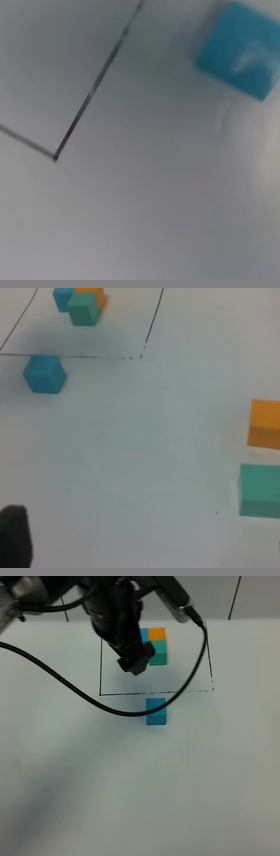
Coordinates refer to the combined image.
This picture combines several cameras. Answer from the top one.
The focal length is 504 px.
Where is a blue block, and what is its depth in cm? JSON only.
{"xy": [250, 49], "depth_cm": 25.3}
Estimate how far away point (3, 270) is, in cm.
32.5
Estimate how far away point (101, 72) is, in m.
0.299
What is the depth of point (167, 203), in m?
0.306
